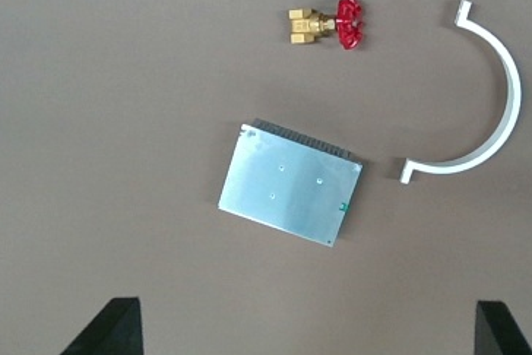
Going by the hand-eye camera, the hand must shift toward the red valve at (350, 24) up.
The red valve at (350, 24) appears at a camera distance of 55 cm.
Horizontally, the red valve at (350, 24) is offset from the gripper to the right.
